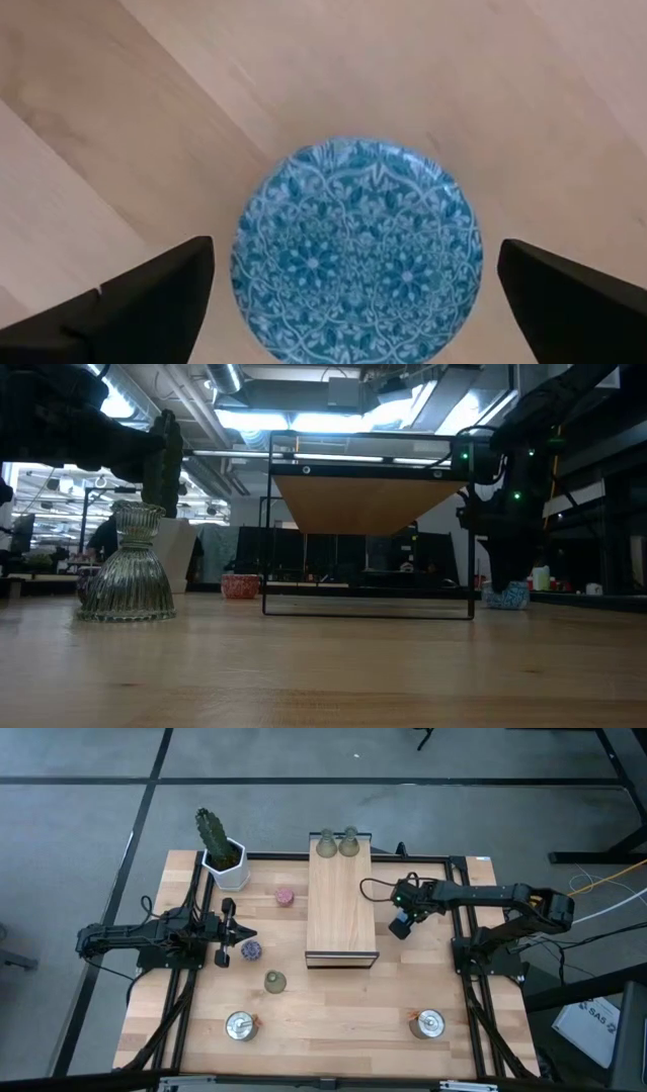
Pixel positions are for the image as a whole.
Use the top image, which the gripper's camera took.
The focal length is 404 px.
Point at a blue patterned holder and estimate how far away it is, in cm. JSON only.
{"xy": [355, 258], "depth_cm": 9.5}
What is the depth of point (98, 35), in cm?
12.2
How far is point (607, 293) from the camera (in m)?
0.074
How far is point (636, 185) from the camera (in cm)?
13.7
